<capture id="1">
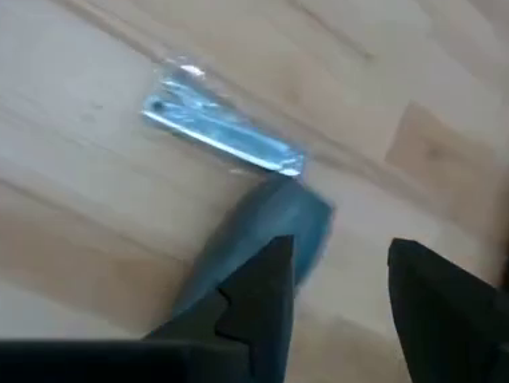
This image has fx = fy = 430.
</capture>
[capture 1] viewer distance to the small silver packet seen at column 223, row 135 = 214 mm
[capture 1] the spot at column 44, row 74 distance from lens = 195 mm
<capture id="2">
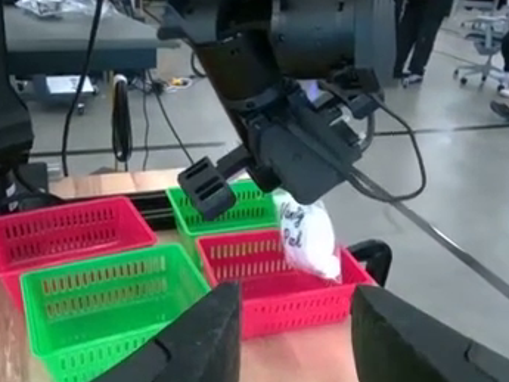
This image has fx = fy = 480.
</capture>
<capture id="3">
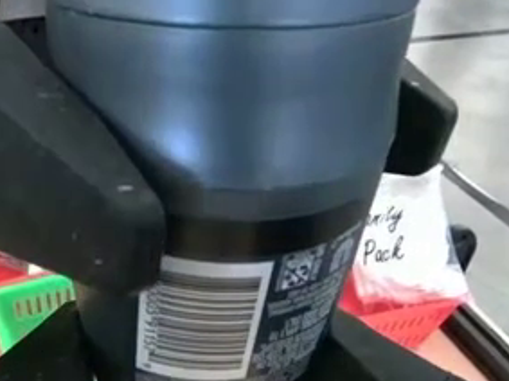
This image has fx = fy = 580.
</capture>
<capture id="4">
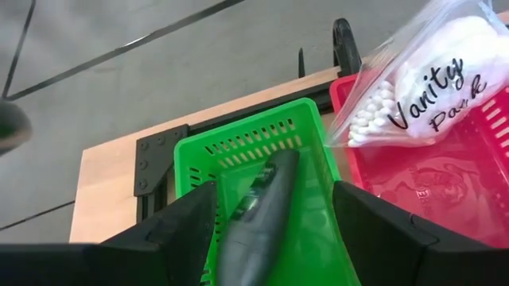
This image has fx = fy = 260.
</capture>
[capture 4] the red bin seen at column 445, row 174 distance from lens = 183 mm
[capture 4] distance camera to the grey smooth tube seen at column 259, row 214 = 184 mm
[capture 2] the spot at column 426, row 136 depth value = 3897 mm
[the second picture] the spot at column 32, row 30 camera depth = 959 mm
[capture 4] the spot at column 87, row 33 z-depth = 2235 mm
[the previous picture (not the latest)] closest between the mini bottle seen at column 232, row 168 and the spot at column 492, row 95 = the mini bottle seen at column 232, row 168
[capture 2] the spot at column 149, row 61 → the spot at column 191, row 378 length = 1043 mm
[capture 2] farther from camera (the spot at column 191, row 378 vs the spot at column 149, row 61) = the spot at column 149, row 61
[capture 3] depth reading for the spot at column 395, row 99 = 78 mm
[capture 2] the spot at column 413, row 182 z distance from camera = 3073 mm
